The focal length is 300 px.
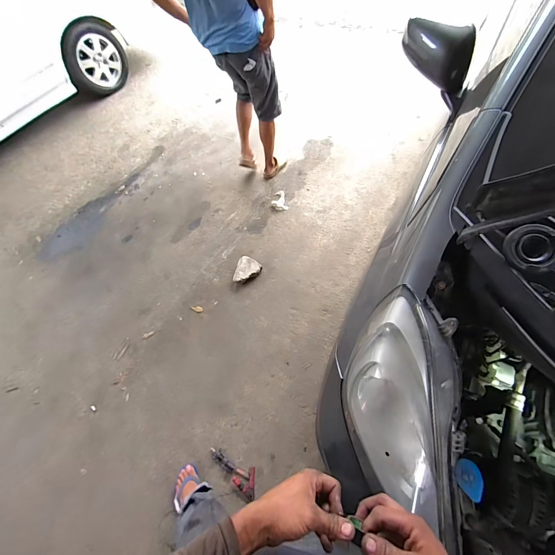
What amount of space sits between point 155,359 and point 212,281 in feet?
1.720

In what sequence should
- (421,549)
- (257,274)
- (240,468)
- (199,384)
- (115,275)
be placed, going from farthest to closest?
(115,275)
(257,274)
(199,384)
(240,468)
(421,549)

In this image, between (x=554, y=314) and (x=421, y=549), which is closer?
(x=421, y=549)

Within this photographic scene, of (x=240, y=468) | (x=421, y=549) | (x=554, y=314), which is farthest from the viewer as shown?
(x=240, y=468)

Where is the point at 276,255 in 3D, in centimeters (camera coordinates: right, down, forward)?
(0.0, -14.5, 186.9)

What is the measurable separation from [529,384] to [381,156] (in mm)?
1935

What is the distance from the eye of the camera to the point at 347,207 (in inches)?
77.93

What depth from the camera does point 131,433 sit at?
152.5 cm

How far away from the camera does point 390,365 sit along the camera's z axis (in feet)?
2.000

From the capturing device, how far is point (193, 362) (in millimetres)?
1619

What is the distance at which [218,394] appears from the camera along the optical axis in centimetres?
150.8

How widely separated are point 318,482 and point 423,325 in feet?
1.078

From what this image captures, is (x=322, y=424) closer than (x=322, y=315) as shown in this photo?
Yes

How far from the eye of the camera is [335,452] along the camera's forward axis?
0.800 meters

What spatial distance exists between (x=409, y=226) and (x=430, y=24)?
25.12 inches

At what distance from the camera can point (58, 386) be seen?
1.756 meters

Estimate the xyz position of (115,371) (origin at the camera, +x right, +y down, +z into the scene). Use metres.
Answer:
(-0.851, 0.493, 1.656)

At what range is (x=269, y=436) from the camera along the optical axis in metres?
1.389

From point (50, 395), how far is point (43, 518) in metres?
0.563

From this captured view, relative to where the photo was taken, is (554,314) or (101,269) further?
(101,269)

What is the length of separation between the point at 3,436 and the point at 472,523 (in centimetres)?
214.8

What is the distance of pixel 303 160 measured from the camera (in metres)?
2.279

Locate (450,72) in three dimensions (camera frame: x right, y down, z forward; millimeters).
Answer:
(515, -611, 816)
